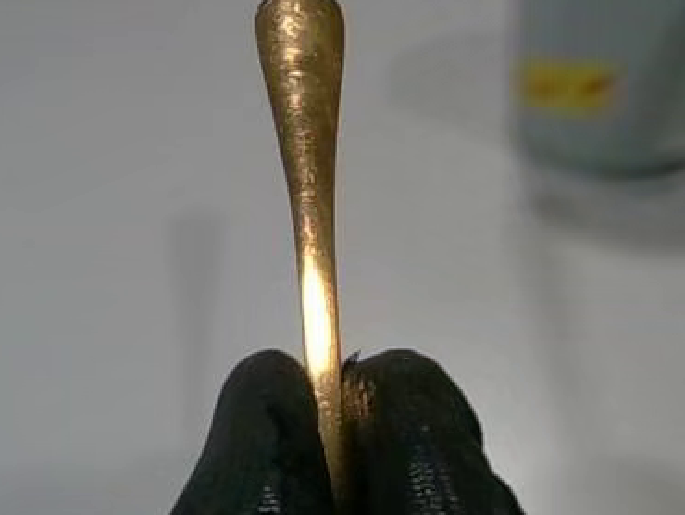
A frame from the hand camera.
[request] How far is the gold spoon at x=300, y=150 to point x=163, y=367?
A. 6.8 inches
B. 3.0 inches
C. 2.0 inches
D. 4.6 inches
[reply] D.
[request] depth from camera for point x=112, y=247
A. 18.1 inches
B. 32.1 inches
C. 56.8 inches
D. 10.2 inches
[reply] D.
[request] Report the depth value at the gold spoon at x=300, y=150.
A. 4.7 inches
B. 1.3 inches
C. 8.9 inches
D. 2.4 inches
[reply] A.
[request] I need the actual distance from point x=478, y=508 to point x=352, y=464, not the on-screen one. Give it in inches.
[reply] 0.7 inches
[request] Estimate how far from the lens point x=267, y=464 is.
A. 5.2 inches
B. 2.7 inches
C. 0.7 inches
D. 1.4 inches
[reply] B.
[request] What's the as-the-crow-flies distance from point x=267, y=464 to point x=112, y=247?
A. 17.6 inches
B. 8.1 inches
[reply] B.
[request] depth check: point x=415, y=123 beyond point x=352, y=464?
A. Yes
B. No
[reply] A.
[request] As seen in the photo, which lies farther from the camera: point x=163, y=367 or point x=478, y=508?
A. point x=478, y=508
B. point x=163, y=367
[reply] B.
